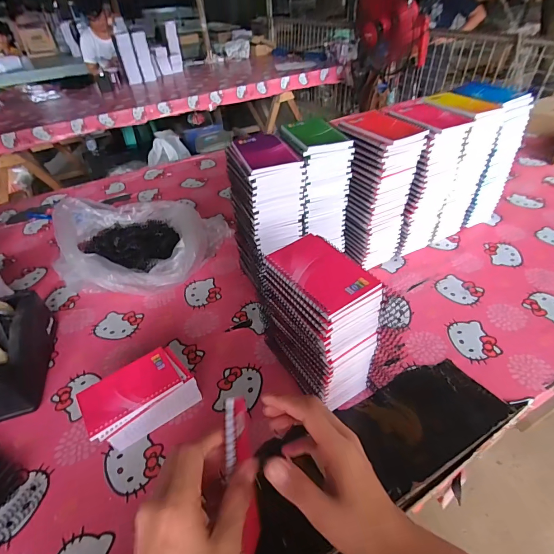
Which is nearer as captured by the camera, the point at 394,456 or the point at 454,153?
the point at 394,456

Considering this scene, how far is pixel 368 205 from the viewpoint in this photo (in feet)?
2.065

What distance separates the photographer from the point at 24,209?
1086 millimetres

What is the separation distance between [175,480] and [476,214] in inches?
33.47

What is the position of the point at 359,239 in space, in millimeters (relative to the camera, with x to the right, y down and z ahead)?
(168, -75, 682)

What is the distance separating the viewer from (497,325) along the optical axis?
0.612 m

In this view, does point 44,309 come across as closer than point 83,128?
Yes

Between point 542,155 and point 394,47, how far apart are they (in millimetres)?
1372

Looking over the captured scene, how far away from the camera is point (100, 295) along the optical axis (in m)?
0.733

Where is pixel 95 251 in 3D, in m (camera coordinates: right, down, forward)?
(-0.406, -0.057, 0.753)

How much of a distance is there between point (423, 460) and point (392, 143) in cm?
46.5

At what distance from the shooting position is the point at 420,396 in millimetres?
507

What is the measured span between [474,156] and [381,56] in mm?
1778

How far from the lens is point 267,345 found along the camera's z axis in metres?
0.603

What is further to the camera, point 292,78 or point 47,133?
point 292,78

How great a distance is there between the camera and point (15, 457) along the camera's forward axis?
1.571 ft

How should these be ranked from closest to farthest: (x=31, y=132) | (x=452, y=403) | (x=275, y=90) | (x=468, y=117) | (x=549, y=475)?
(x=452, y=403) → (x=468, y=117) → (x=549, y=475) → (x=31, y=132) → (x=275, y=90)

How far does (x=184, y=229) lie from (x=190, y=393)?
0.351 meters

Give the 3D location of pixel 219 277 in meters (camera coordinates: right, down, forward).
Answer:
(-0.128, 0.002, 0.752)

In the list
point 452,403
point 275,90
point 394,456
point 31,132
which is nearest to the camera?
point 394,456

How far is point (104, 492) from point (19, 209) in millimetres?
1018

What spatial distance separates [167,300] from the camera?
70.9cm

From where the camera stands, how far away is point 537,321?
0.611 metres
